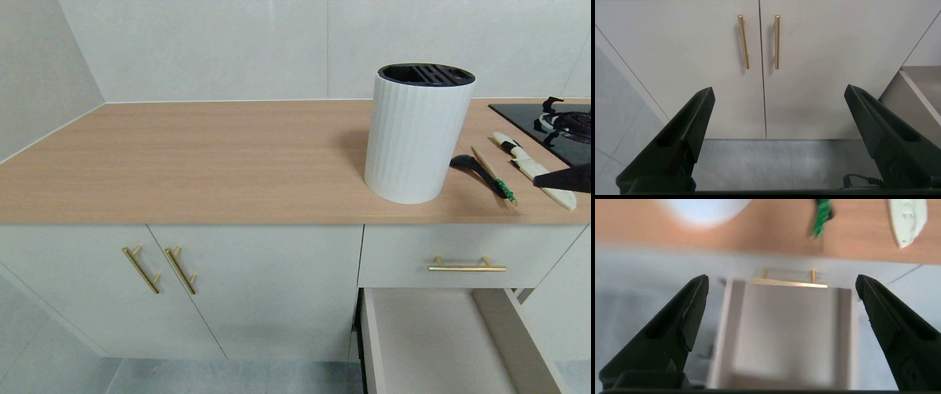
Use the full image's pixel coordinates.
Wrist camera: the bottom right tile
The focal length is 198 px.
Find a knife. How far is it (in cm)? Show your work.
Pixel: (908, 207)
Edges: (889, 213), (927, 209)
Apparent size = sqrt((927 - 889)^2 + (213 - 209)^2) = 38 px
Physical size: about 4.5 cm
Depth = focal length * physical size / apparent size = 198 * 4.5 / 38 = 23.4 cm
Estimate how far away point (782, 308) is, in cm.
65.3
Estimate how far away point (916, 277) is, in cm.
30.8
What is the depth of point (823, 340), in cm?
60.8
